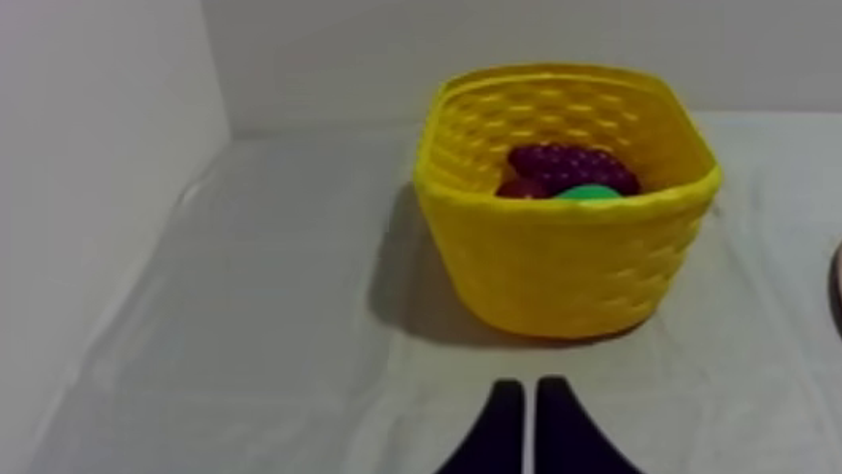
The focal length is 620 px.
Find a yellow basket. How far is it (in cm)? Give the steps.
Location: (564, 264)
Edge pixels: (419, 195), (706, 207)
Size in pixels = sqrt((706 - 419)^2 + (207 - 195)^2) = 287 px
True size ≈ 16.6 cm
Depth = focal length * true size / size in pixels = 620 * 16.6 / 287 = 35.9 cm
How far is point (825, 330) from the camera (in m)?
0.38
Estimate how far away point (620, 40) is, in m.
0.64
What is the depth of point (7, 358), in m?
0.32
